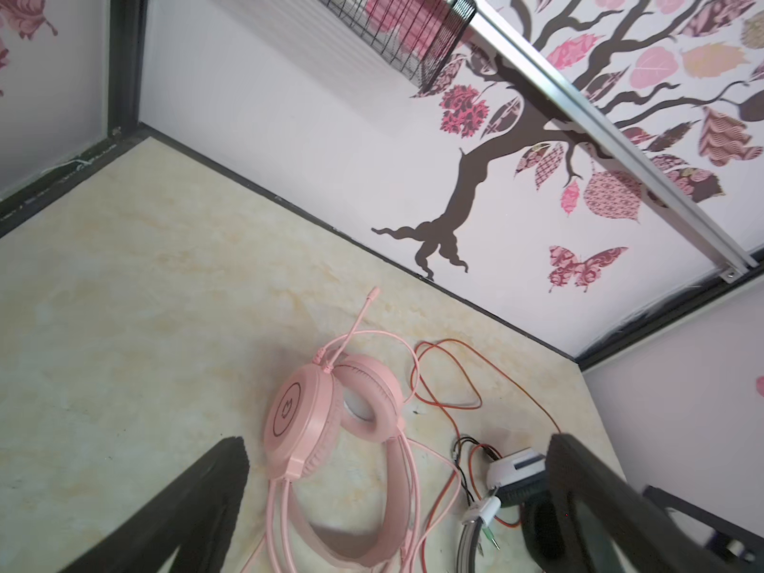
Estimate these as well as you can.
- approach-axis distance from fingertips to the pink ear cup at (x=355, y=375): 0.212 m
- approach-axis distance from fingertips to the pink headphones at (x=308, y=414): 0.152 m
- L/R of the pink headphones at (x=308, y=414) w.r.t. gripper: left
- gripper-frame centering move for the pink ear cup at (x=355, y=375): left: 0.039 m, down: 0.169 m
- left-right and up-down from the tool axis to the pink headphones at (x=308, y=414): left: 0.078 m, down: 0.158 m
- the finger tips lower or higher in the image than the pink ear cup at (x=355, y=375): lower
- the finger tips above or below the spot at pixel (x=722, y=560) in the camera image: above
